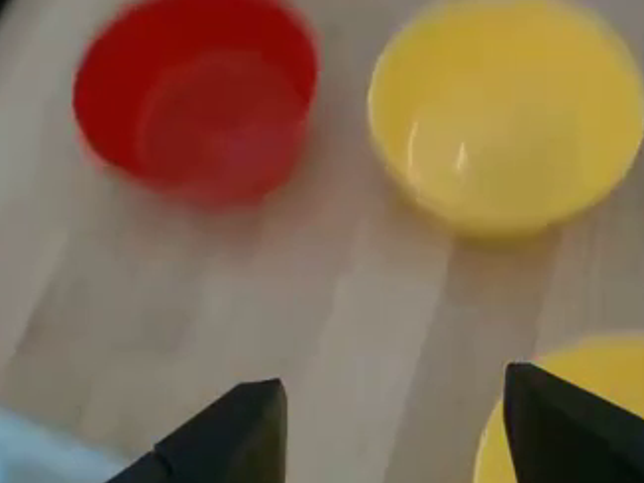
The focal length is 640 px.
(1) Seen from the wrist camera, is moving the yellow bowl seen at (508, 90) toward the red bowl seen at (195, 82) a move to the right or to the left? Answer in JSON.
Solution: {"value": "left"}
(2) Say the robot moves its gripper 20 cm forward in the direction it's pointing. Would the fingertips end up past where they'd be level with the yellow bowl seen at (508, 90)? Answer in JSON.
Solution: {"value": false}
